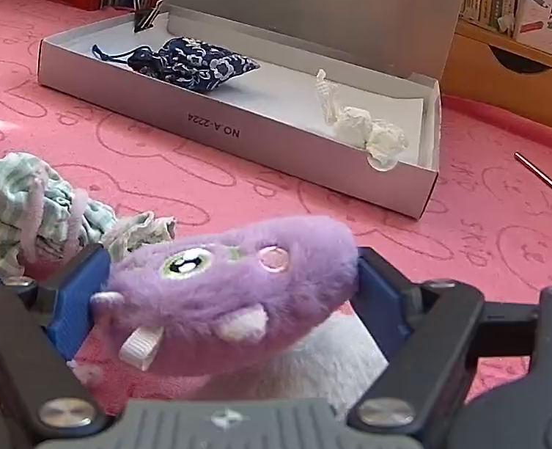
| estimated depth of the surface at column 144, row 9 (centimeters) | 49.6 |
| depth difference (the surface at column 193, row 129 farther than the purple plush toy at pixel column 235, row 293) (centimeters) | 23.3 |
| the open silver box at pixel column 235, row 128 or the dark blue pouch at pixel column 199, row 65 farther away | dark blue pouch |
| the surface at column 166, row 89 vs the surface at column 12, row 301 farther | surface at column 166, row 89 |
